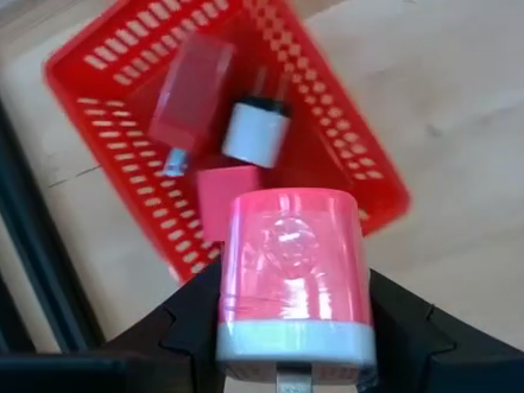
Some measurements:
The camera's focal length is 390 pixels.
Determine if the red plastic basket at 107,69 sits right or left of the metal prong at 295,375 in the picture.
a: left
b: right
a
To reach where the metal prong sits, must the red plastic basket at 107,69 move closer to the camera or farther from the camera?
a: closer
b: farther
a
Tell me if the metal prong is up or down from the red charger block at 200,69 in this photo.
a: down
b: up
a
